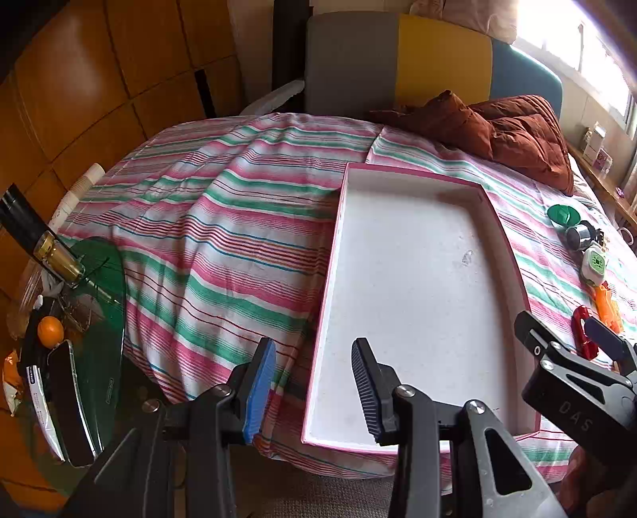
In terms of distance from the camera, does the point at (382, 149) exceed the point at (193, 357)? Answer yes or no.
Yes
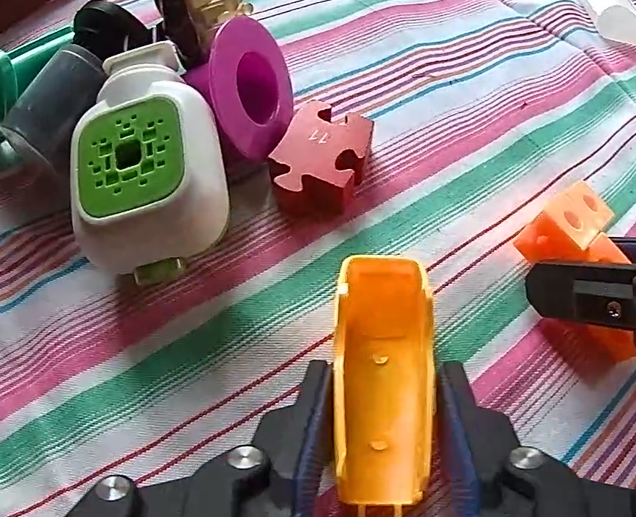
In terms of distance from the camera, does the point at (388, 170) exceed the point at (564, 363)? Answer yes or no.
Yes
